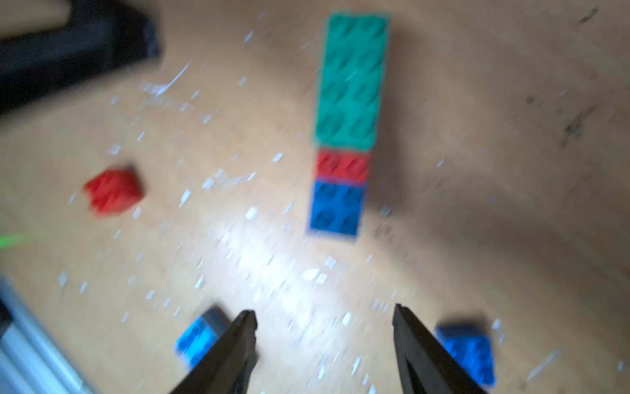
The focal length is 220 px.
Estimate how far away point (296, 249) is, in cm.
19.3
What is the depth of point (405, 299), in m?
0.18
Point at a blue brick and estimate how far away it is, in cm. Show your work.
Location: (338, 200)
Edges: (312, 205), (361, 211)
Size in pixels = sqrt((361 - 312)^2 + (211 - 205)^2) = 49 px
True size ≈ 2.9 cm
Depth = focal length * true size / size in pixels = 220 * 2.9 / 49 = 13.0 cm
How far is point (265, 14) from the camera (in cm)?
19.7
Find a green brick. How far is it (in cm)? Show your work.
Location: (353, 73)
Edges: (322, 77), (381, 84)
Size in pixels = sqrt((381 - 322)^2 + (84 - 77)^2) = 59 px
True size ≈ 3.0 cm
Depth = focal length * true size / size in pixels = 220 * 3.0 / 59 = 11.2 cm
